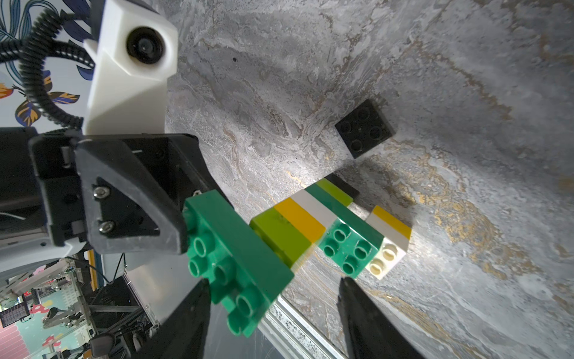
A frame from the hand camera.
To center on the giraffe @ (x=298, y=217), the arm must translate right.
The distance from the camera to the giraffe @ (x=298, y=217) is 4.9 inches.
